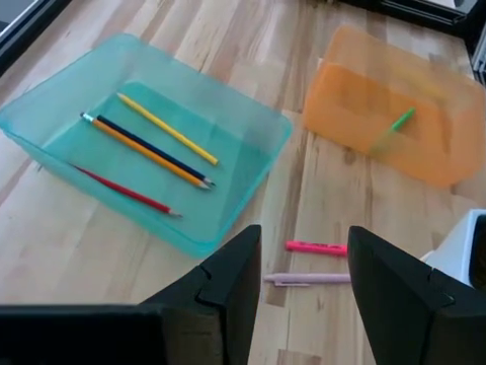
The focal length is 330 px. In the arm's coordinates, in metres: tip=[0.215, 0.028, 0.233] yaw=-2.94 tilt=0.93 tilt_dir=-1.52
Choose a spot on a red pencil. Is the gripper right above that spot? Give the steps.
Red pencil: pixel (158, 204)
Where the gripper would land: (241, 341)
Gap right in the image ≈ -0.104 m
Gap up in the image ≈ 0.140 m
Image right, in the arm's axes = (cos(yaw), sin(yaw)) = (cos(-2.94), sin(-2.94)) = (-0.980, -0.200)
Image up, in the arm's axes = (-sin(yaw), cos(yaw)) = (0.200, -0.980)
Move = gap right × image right + gap up × image up = -0.104 × (-0.980, -0.200) + 0.140 × (0.200, -0.980) = (0.130, -0.116) m
New position = tip + move = (0.215, 0.028) + (0.130, -0.116) = (0.345, -0.088) m
Length of the move = √(0.130² + (-0.116)²) = 0.174 m
Lined up (within 0.02 m)? 0.174 ≥ 0.02, so no
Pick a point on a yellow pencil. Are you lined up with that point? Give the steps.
Yellow pencil: pixel (131, 102)
Where the gripper would land: (241, 341)
Gap right in the image ≈ -0.166 m
Gap up in the image ≈ 0.284 m
Image right, in the arm's axes = (cos(yaw), sin(yaw)) = (cos(-2.94), sin(-2.94)) = (-0.980, -0.200)
Image up, in the arm's axes = (-sin(yaw), cos(yaw)) = (0.200, -0.980)
Move = gap right × image right + gap up × image up = -0.166 × (-0.980, -0.200) + 0.284 × (0.200, -0.980) = (0.219, -0.245) m
New position = tip + move = (0.215, 0.028) + (0.219, -0.245) = (0.434, -0.217) m
Length of the move = √(0.219² + (-0.245)²) = 0.329 m
Lined up (within 0.02 m)? 0.329 ≥ 0.02, so no
